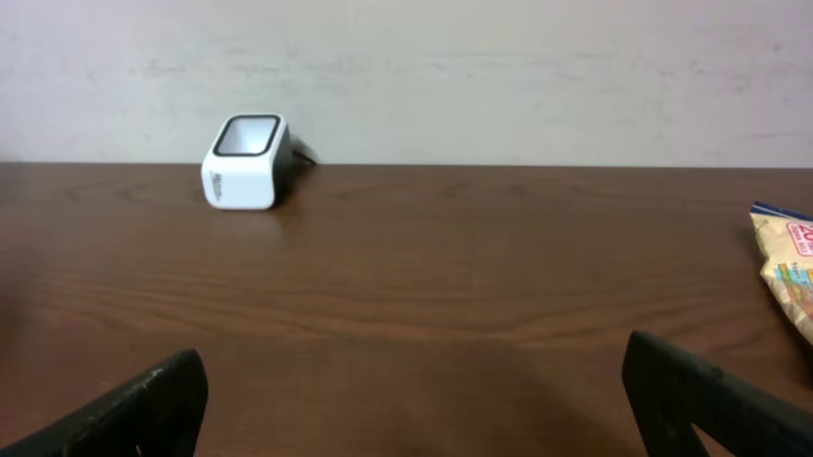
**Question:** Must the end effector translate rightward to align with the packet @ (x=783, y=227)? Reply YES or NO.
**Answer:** YES.

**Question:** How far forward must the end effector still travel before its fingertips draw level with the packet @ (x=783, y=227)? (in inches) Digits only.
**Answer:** 10.7

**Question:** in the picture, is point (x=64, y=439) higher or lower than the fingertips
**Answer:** Lower.

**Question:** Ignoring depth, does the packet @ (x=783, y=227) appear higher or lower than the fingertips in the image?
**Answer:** Higher.

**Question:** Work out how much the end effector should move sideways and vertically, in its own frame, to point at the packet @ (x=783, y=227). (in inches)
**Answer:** 13.7 right, 3.4 down

